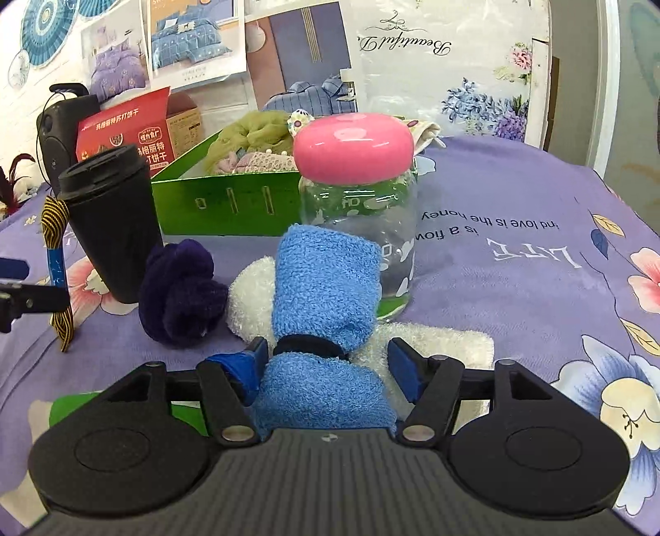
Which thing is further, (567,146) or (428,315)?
(567,146)

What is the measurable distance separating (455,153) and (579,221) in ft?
0.72

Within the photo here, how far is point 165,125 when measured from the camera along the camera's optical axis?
38.0 cm

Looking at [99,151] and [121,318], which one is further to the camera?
[99,151]

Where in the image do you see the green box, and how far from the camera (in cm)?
(231,202), 27.5 cm

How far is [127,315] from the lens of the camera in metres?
0.21

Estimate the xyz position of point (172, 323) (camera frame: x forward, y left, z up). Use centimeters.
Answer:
(15.3, 8.8, -3.0)

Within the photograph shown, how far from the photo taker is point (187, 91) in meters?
0.44

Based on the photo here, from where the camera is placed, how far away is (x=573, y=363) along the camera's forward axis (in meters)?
0.14

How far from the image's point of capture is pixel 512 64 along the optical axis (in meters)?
0.35

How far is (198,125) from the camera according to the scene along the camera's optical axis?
0.48 metres

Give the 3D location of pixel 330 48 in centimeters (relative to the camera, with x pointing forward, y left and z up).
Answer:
(37.7, 0.1, 33.3)

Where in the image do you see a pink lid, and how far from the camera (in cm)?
[355,165], 13.6 cm

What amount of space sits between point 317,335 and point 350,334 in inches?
0.63

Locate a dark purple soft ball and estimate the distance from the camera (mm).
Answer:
[182, 297], 158 mm

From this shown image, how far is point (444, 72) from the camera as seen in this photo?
1.273 ft

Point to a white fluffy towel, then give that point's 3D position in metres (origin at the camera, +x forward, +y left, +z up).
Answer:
(433, 342), at (0.134, -0.047, -0.034)

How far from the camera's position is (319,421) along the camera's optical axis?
0.354 ft

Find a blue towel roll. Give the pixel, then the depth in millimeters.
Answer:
(326, 289), 134 millimeters

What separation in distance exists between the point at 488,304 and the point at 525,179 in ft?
0.90

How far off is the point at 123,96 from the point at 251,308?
0.61m

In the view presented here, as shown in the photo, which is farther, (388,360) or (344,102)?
(344,102)
